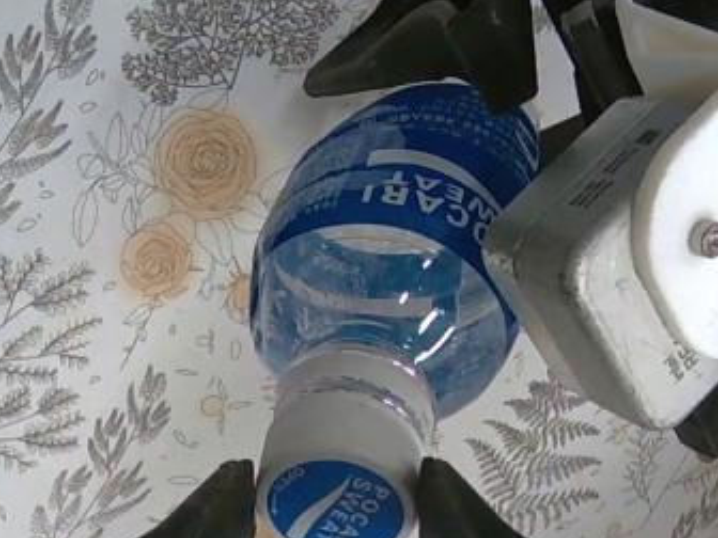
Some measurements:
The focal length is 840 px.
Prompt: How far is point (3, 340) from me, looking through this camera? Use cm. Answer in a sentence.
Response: Seen from the camera, point (3, 340) lies at a depth of 30.8 centimetres.

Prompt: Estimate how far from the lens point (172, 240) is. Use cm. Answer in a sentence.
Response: In this image, the depth of point (172, 240) is roughly 32.4 centimetres.

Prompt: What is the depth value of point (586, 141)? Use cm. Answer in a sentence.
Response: The camera depth at point (586, 141) is 14.4 centimetres.

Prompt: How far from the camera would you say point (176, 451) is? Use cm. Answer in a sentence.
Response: Point (176, 451) has a depth from the camera of 34.1 centimetres.

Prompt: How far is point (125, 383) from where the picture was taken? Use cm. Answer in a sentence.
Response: The depth of point (125, 383) is 32.8 centimetres.

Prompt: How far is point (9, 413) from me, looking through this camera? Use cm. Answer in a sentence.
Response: The camera sees point (9, 413) at a depth of 31.4 centimetres.

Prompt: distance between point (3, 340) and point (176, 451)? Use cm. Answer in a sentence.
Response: The 3D distance between point (3, 340) and point (176, 451) comes to 8.2 centimetres.

